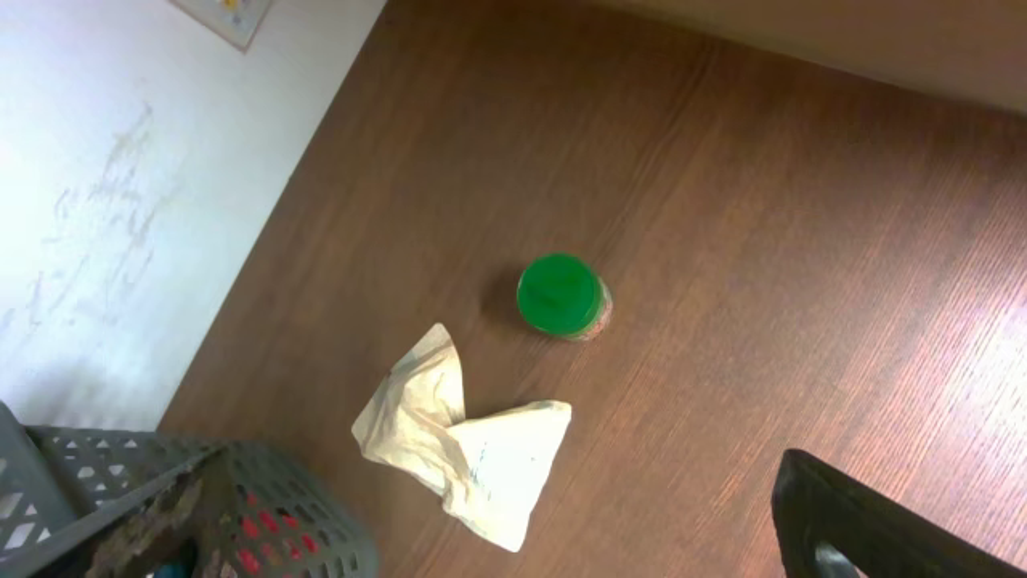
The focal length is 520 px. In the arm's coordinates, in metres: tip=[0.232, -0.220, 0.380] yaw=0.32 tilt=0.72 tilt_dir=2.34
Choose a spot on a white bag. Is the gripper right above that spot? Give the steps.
White bag: at (478, 459)
Where the gripper would land: (669, 416)
Gap right in the image ≈ -0.158 m
Gap up in the image ≈ -0.039 m
Image right, in the arm's axes = (cos(yaw), sin(yaw)) = (cos(0.32), sin(0.32)) = (0.949, 0.315)
Image up, in the arm's axes = (-sin(yaw), cos(yaw)) = (-0.315, 0.949)
Move = gap right · image right + gap up · image up = -0.158 · (0.949, 0.315) + (-0.039) · (-0.315, 0.949) = (-0.138, -0.087) m
New position = tip + move = (0.232, -0.220) + (-0.138, -0.087) = (0.094, -0.307) m
Length of the move = √((-0.138)² + (-0.087)²) = 0.163 m
Lined up (within 0.02 m)? 0.163 ≥ 0.02, so no
